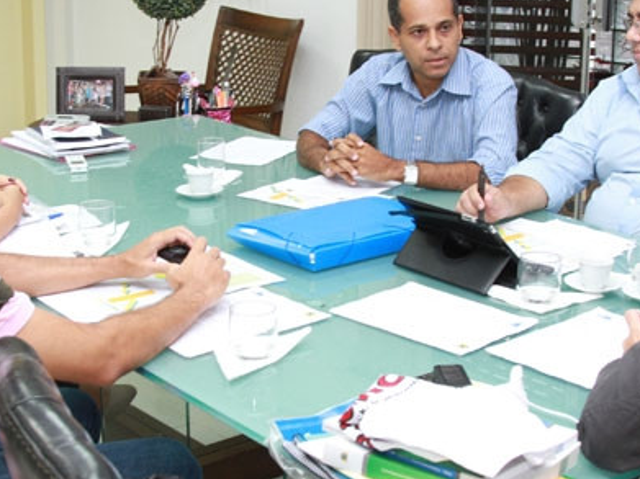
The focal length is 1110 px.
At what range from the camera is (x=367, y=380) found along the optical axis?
5.64 ft

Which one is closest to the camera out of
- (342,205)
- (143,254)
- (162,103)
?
(143,254)

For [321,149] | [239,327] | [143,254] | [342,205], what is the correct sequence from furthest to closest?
[321,149], [342,205], [143,254], [239,327]

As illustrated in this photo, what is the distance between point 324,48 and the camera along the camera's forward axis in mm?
5017

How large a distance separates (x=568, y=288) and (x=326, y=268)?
0.48 meters

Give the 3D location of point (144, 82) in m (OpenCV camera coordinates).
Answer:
(-0.72, -0.65, 4.53)

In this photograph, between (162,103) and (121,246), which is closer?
(121,246)

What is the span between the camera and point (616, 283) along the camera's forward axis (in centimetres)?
214

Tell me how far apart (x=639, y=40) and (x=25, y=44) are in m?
4.99

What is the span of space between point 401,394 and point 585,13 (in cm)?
323

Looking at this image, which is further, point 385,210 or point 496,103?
point 496,103

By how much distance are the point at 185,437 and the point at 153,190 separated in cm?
68

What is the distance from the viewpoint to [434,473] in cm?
135

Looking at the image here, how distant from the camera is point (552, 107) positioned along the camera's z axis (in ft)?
10.6

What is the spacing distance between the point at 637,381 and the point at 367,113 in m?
2.10

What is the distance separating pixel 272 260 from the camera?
2311mm

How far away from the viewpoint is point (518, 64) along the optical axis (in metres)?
4.72

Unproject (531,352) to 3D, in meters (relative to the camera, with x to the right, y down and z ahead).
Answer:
(0.34, 0.18, 1.81)

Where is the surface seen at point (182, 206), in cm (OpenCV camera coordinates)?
(-34, -8, 271)

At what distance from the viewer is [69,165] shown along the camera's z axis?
310cm

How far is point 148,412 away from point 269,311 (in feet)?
5.38

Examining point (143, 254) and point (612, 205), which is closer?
point (143, 254)

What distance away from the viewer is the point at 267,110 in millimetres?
4869
